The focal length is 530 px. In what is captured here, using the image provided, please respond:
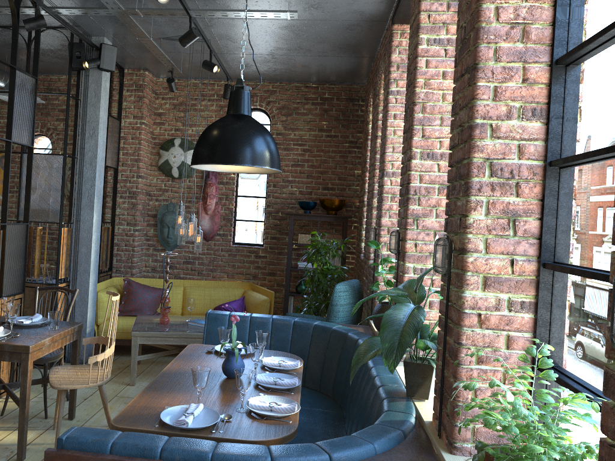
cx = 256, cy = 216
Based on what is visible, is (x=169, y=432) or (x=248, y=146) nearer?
(x=169, y=432)

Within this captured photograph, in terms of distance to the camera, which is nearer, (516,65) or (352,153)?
(516,65)

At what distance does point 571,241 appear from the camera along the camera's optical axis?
5.48ft

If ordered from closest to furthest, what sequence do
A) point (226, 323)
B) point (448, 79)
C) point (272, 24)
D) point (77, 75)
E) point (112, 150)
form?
point (448, 79)
point (226, 323)
point (272, 24)
point (77, 75)
point (112, 150)

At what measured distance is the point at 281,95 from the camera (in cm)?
667

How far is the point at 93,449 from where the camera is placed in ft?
5.76

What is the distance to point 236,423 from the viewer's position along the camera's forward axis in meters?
2.40

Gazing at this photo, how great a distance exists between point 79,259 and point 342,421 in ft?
10.6

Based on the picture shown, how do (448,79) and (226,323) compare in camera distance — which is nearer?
(448,79)

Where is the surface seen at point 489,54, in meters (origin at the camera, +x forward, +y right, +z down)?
(1.82, 0.80, -0.56)

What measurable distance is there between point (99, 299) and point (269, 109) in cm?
308

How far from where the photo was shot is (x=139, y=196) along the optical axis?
6505 mm

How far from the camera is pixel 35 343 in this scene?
3.31m

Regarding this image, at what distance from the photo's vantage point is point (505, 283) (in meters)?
1.81

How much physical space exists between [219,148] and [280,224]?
394cm

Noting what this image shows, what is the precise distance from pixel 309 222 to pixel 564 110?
4890 millimetres

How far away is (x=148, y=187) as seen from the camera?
682 cm

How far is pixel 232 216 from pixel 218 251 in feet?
1.58

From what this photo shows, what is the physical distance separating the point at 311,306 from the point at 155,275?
2.37 metres

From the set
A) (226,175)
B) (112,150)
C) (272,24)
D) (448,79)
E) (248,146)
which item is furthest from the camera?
(226,175)

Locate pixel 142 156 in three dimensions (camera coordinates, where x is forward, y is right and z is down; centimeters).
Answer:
(650, -142, -74)

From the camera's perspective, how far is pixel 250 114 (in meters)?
2.99

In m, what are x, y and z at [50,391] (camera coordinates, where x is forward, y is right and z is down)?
(4.53, -1.76, 1.50)
